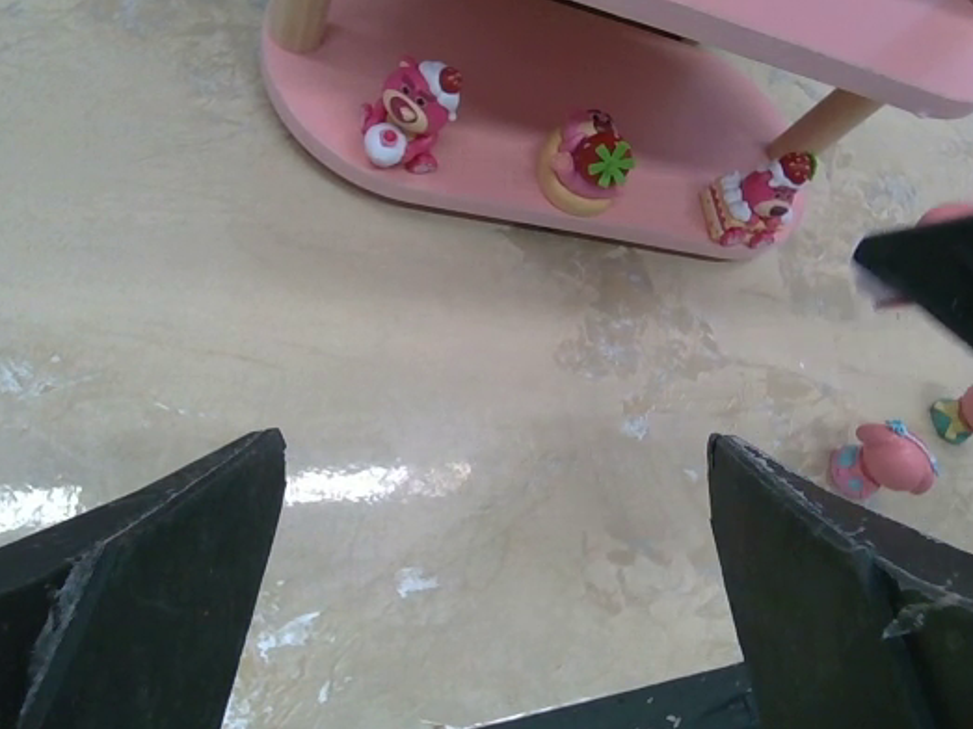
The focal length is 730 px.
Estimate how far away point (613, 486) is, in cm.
41.7
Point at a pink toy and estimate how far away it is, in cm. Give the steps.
Pixel: (415, 105)
Edge pixels: (400, 162), (418, 64)
Span in pixels = √((418 - 400)² + (162 - 64)²) = 100 px
Real span ≈ 5.1 cm
Depth = focal length · real span / span in pixels = 730 · 5.1 / 100 = 37.2 cm
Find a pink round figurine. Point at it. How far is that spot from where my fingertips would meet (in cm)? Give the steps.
Where the fingertips would meet: at (492, 453), depth ≈ 14.8 cm
Pink round figurine: at (890, 458), depth ≈ 45.7 cm
Ahead = object depth - fingertip depth = 45.7 - 14.8 = 30.9 cm
Right of the fingertips ≈ 23.5 cm
Down from the fingertips ≈ 5.5 cm
Distance = √(ahead² + right² + down²) = √(30.9² + 23.5² + 5.5²) = 39.2 cm
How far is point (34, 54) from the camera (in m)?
0.37
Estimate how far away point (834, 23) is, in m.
0.33
